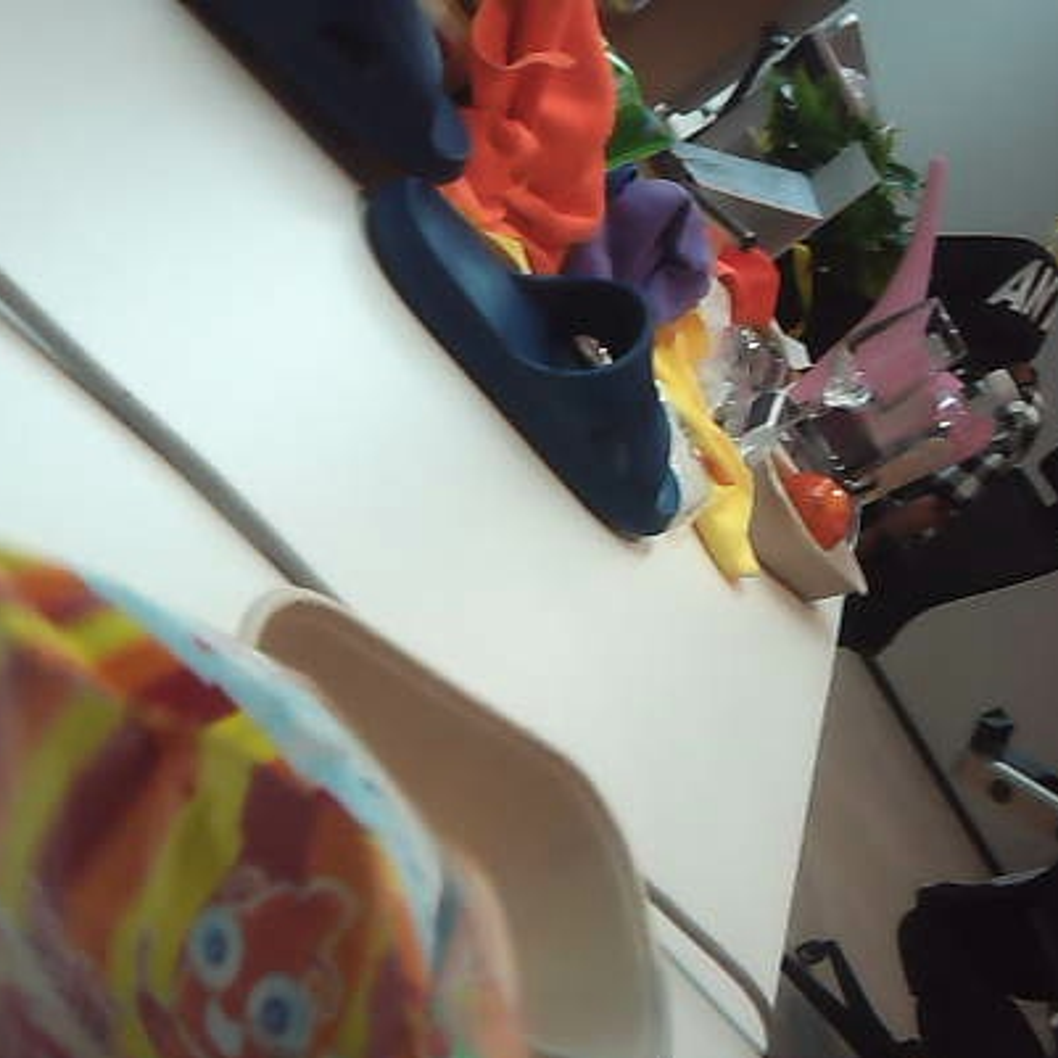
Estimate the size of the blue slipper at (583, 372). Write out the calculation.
Real size ≈ 23.1 cm
Edge pixels: (415, 180), (674, 476)
Apparent size = √((674 − 415)² + (476 − 180)²) = 393 px
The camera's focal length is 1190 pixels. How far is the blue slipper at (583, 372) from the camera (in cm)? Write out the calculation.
Depth = focal length × real size ÷ apparent size = 1190 × 23.1 ÷ 393 = 69.9 cm
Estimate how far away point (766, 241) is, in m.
1.299
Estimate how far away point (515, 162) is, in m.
0.756
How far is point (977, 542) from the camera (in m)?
3.317
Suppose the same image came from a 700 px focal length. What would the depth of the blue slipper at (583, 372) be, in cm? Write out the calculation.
Depth = focal length × real size ÷ apparent size = 700 × 23.1 ÷ 393 = 41.1 cm
